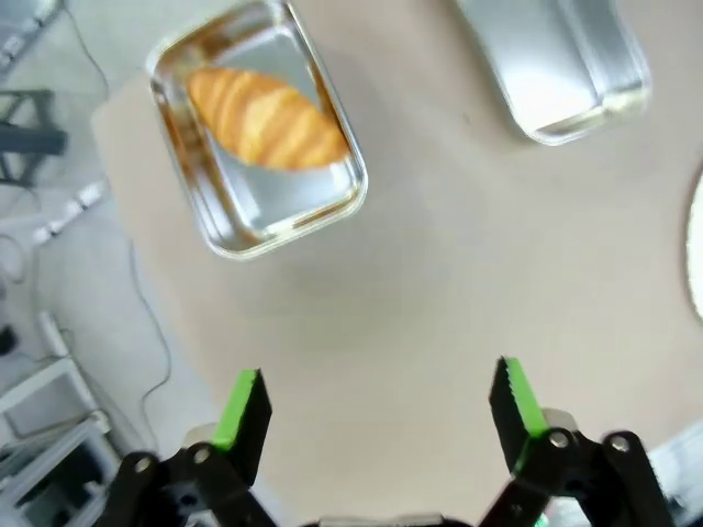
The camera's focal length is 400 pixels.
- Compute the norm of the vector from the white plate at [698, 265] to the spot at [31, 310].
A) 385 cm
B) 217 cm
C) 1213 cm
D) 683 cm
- B
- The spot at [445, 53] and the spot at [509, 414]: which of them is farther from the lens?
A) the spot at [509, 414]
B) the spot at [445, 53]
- B
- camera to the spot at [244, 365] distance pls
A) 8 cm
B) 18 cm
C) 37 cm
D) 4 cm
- C
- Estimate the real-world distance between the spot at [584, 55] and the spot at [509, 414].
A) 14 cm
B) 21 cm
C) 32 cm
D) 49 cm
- C
